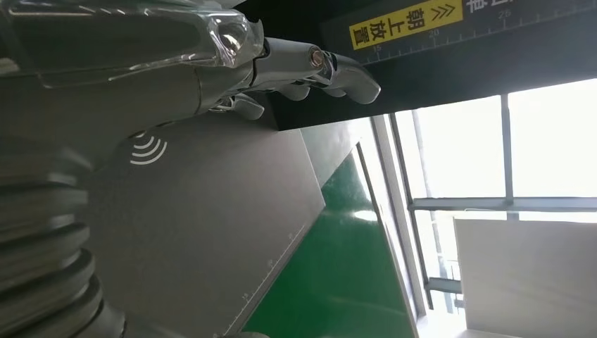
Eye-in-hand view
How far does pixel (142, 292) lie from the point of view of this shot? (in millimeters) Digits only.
225
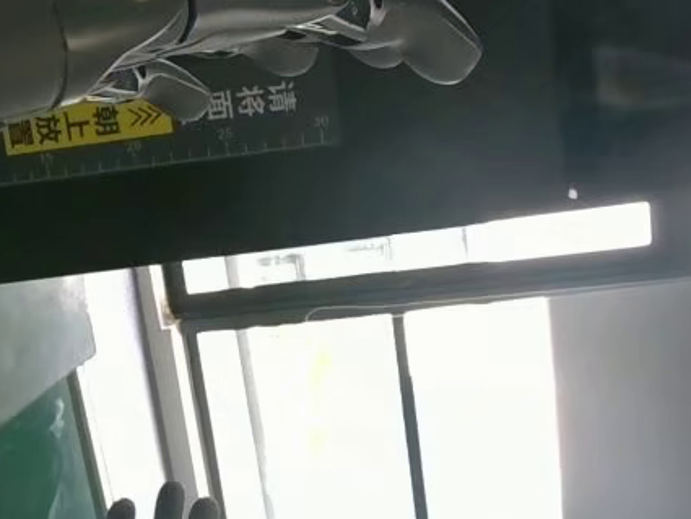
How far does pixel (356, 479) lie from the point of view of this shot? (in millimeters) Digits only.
2738
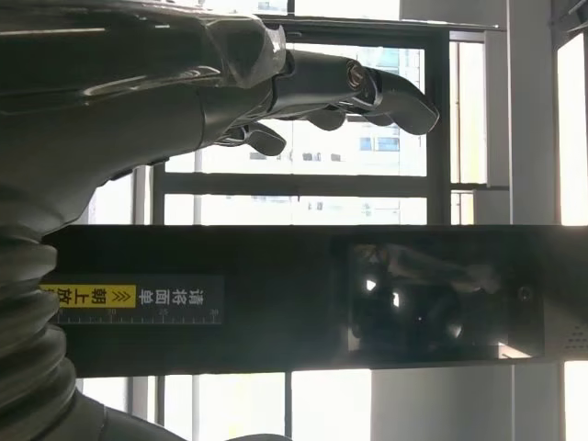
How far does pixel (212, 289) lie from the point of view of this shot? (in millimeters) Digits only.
401
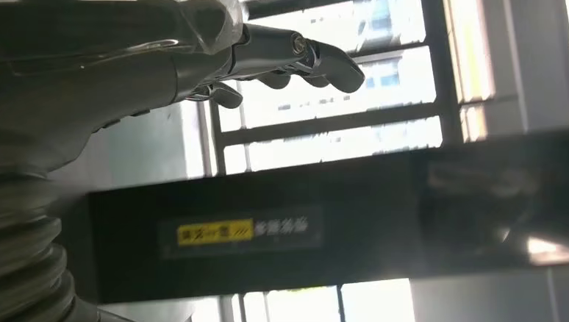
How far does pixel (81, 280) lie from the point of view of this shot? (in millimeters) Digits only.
370
